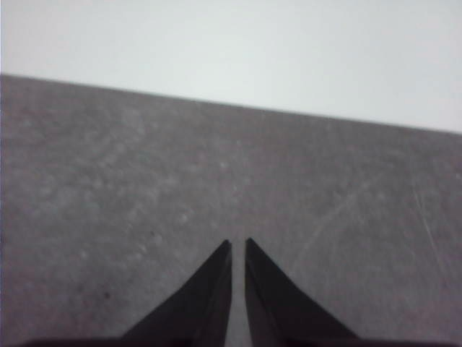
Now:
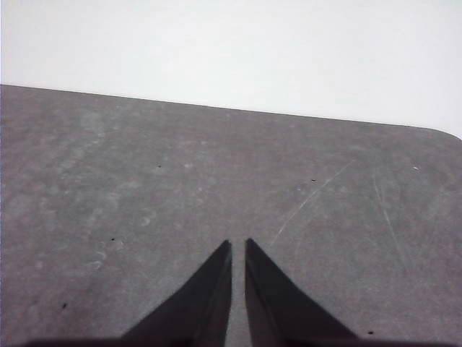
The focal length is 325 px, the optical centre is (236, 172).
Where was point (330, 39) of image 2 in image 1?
[371, 40]
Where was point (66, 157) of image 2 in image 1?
[108, 153]
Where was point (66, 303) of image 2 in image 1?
[108, 293]
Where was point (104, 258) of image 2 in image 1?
[144, 252]
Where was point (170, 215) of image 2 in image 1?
[206, 213]
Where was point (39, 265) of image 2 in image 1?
[84, 255]
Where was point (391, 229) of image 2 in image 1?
[431, 239]
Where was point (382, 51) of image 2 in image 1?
[426, 53]
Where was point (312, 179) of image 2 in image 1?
[349, 184]
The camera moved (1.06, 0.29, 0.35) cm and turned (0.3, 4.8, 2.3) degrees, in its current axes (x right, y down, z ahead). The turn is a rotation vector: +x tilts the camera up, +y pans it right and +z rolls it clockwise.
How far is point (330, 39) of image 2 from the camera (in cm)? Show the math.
Same point in image 1: (371, 40)
Lens distortion: small
Without the rotation = (371, 40) rotated by (-0.3, -4.8, -2.3) degrees = (335, 41)
Disparity in x = 335 - 330 = 5 px, too small to triangulate
Depth by eye ~ 65.3 cm
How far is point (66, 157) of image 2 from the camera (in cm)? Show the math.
Same point in image 1: (108, 153)
Lens distortion: small
Without the rotation = (108, 153) rotated by (-0.3, -4.8, -2.3) degrees = (75, 160)
Disparity in x = 75 - 66 = 9 px, too small to triangulate
Depth by eye ~ 45.6 cm
